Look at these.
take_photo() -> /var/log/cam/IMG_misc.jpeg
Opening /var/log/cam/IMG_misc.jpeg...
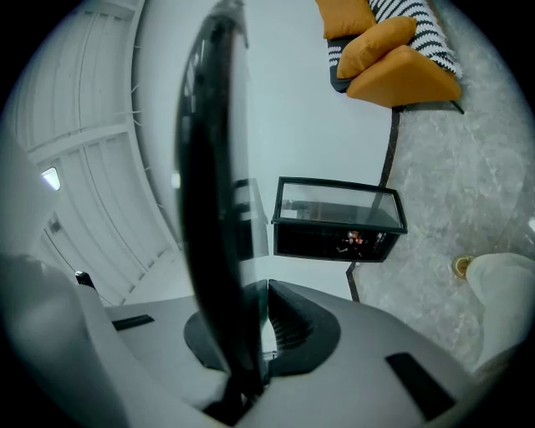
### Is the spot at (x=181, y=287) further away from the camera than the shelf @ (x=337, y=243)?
yes

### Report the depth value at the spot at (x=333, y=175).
1012 mm

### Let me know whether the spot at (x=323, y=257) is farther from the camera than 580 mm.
yes

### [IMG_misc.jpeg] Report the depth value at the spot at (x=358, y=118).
715 mm

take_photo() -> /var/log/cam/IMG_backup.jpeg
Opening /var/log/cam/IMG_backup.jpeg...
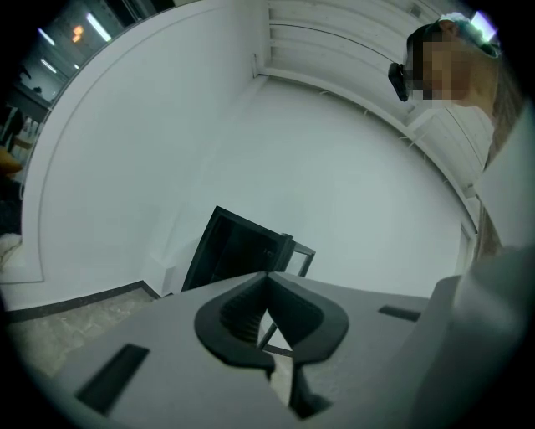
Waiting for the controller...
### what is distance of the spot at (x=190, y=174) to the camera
1014 mm

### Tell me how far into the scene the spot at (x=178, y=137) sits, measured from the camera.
772 mm

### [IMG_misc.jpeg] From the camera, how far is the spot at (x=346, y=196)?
1022 mm

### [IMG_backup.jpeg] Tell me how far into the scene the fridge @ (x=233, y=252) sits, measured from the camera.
811 mm

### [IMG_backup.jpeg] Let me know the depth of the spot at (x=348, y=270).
872 mm

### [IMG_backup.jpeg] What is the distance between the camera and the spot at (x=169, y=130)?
672 mm

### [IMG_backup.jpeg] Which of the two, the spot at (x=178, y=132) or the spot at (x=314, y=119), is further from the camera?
the spot at (x=314, y=119)

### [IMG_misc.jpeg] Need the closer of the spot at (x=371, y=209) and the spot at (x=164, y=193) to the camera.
the spot at (x=371, y=209)

